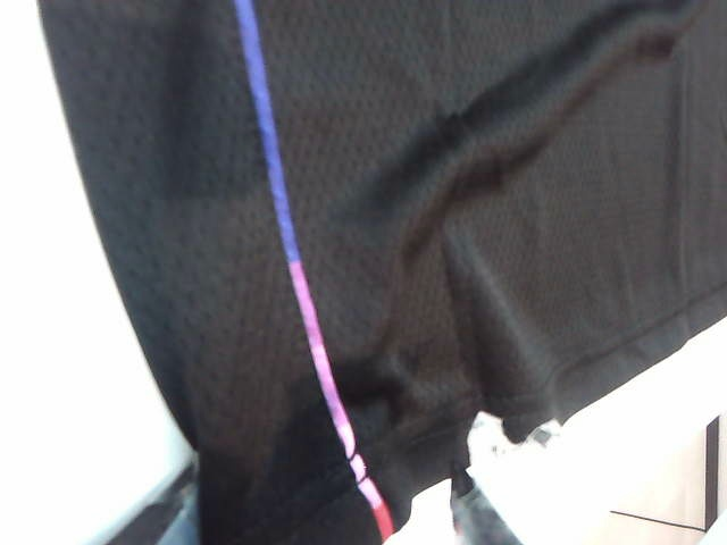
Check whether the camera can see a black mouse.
no
